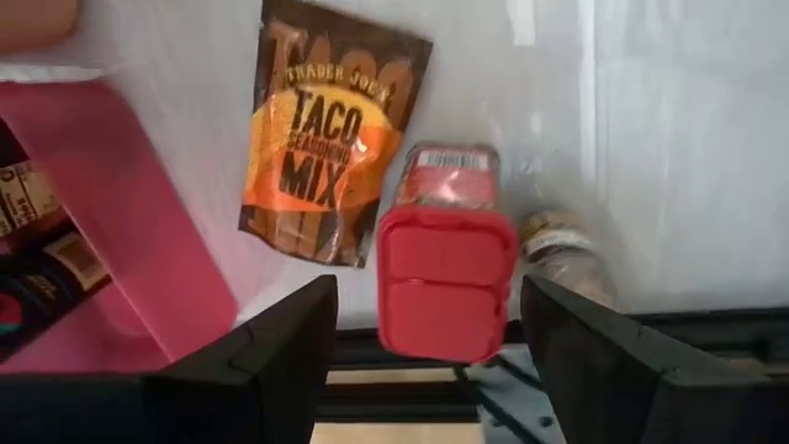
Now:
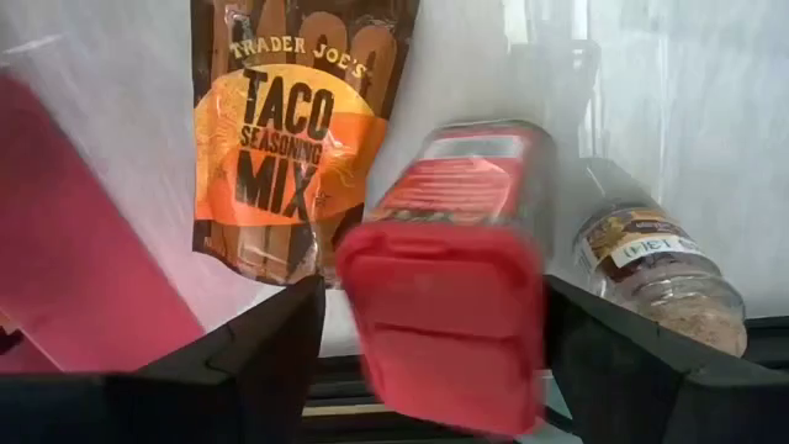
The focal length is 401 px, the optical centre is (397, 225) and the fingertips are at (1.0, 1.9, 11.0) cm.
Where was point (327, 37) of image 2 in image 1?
[361, 67]
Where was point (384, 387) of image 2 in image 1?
[388, 328]
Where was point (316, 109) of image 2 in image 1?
[348, 122]
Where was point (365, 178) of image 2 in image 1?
[382, 177]
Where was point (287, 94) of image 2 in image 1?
[327, 109]
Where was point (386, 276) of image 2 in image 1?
[415, 242]
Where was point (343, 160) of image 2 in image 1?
[366, 163]
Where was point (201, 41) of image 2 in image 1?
[264, 64]
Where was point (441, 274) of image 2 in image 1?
[455, 240]
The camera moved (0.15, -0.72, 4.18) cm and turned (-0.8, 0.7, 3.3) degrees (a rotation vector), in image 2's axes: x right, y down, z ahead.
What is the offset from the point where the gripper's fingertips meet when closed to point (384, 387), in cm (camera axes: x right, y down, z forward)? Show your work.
Same point in image 1: (388, 328)
Lens distortion: small
Without the rotation = (388, 328) rotated by (0.8, -0.7, -3.3) degrees = (389, 323)
Disparity in y = 323 - 387 = -64 px
Pixels from centre = 323 - 225 = 98 px
Depth = (focal length × move down - pixels from centre × move ahead) / disparity = (401 × (-0.72) - 98 × 4.18) / (-64) = (-288.72 - 409.64) / (-64) = -698.36 / (-64) = 10.9 cm
Right of the camera = (x - centre x) × depth / focal length = (384 - 397) × 10.9 / 401 = -0.4 cm
Down from the camera = (y - centre y) × depth / focal length = (387 - 225) × 10.9 / 401 = 4.4 cm
From the fingertips = (right, down, depth) - fingertips = (-0.4, 4.4, 10.9) - (1.0, 1.9, 11.0) = (-1.4, 2.5, -0.1) cm
Would closing now pinch that exact spot? no
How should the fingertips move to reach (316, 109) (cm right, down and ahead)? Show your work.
Same point in image 1: (348, 122)
Lens distortion: small
Without the rotation = (348, 122) rotated by (0.8, -0.7, -3.3) degrees = (337, 119)
Disparity in x = 337 - 316 = 21 px
Pixels from centre = 337 - 397 = -60 px
Depth = (focal length × move right - pixels from centre × move ahead) / disparity = (401 × 0.15 - (-60) × 4.18) / 21 = (60.15 - (-250.8)) / 21 = 310.95 / 21 = 14.8 cm
Right of the camera = (x - centre x) × depth / focal length = (316 - 397) × 14.8 / 401 = -3.0 cm
Down from the camera = (y - centre y) × depth / focal length = (109 - 225) × 14.8 / 401 = -4.3 cm
From the fingertips = (right, down, depth) - fingertips = (-3.0, -4.3, 14.8) - (1.0, 1.9, 11.0) = (-4.0, -6.2, 3.8) cm
Would closing now pinch that exact spot? no
